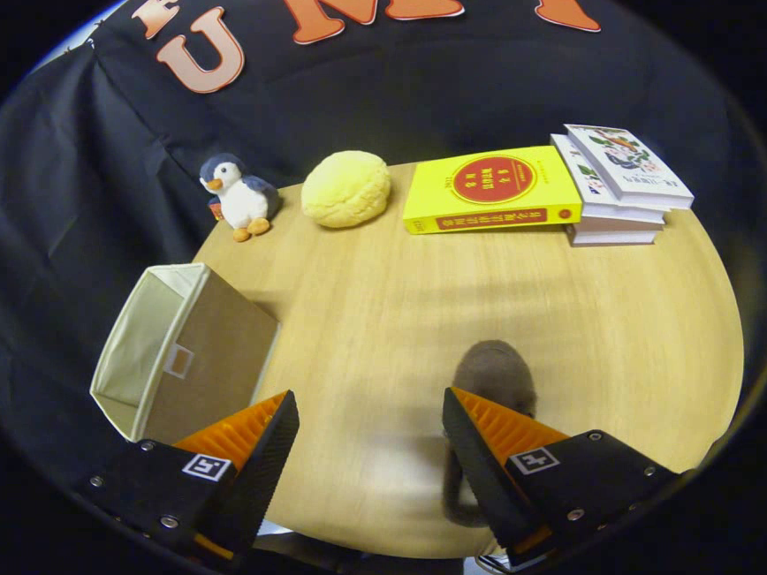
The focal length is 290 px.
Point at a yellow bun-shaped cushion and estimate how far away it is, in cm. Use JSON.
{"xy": [346, 188], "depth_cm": 44.5}
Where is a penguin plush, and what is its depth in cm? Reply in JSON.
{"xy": [248, 194], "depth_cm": 56.8}
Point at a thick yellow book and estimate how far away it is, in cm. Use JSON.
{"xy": [504, 188], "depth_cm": 37.4}
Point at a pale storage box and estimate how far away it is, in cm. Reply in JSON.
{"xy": [189, 344], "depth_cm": 26.7}
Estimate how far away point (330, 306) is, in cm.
42.8
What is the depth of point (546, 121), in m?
0.431
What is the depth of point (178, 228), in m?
0.883
